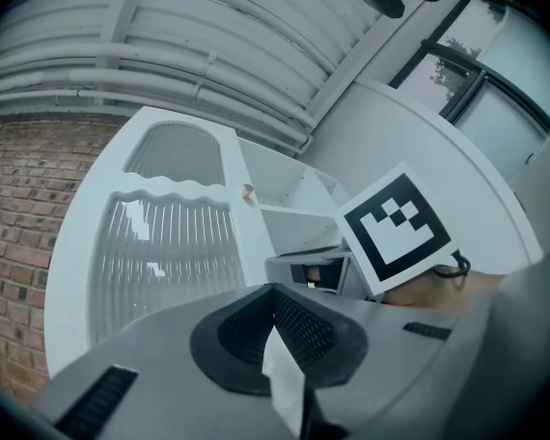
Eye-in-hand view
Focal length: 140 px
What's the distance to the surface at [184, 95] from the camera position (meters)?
0.619

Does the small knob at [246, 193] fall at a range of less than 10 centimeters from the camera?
No.

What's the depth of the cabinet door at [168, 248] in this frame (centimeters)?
16.1

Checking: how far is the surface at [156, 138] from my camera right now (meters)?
0.237

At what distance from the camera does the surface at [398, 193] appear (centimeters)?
8.2

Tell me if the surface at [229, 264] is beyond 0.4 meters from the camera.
No.

